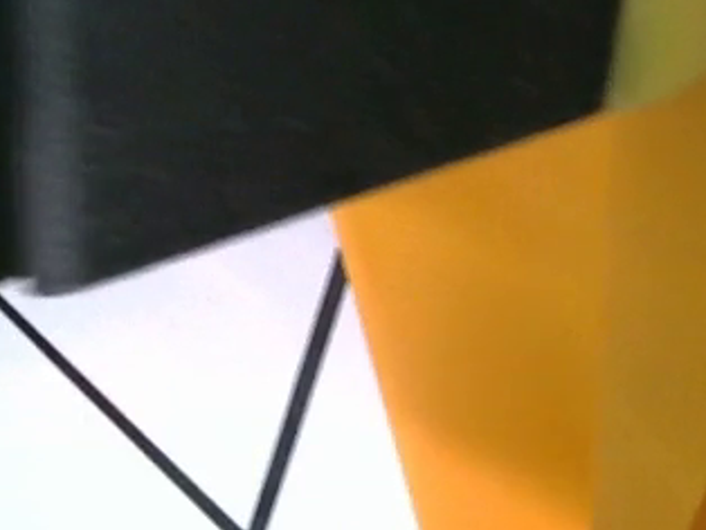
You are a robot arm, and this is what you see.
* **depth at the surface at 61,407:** 194 mm
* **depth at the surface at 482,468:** 124 mm
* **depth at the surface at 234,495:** 158 mm
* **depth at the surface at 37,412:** 201 mm
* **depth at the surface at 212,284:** 157 mm
